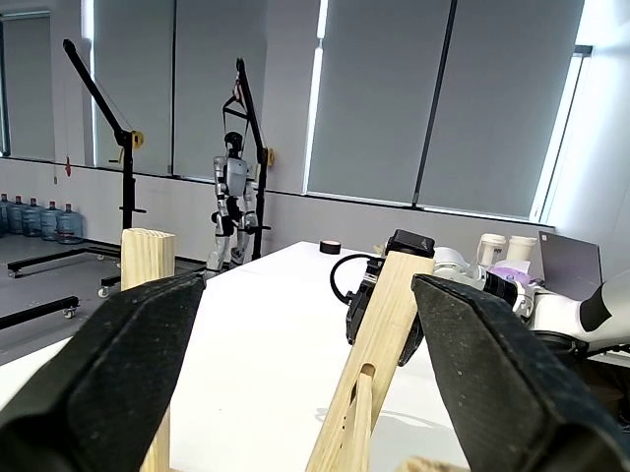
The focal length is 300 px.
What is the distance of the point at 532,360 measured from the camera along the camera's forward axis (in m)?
0.055

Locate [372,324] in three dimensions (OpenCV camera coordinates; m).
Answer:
(0.042, 0.048, 0.215)

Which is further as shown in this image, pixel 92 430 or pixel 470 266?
pixel 470 266

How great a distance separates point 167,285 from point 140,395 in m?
0.027

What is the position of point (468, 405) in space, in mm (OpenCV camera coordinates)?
(34, 33, 67)

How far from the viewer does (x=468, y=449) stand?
0.218 feet

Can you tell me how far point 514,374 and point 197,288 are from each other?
8.2 centimetres

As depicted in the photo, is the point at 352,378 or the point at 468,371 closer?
the point at 468,371

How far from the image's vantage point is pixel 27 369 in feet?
1.168

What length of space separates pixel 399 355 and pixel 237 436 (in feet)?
0.710

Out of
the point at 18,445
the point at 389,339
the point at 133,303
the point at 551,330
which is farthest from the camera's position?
the point at 551,330

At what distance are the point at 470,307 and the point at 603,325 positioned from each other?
37.4cm

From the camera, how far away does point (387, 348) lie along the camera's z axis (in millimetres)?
206

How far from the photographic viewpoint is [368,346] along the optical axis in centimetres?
21.2

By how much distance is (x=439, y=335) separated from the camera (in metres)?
0.081

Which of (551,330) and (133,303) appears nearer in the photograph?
(133,303)

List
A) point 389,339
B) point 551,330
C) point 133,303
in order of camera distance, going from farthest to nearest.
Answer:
point 551,330
point 389,339
point 133,303

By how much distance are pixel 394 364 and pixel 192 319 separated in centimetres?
15.6

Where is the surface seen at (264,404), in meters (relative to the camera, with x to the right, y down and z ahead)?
(-0.062, 0.180, 0.364)

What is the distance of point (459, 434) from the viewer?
2.78 inches

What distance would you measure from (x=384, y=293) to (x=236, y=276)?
59.5 cm

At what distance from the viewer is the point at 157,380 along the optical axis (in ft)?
0.231

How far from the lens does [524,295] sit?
36.1 centimetres
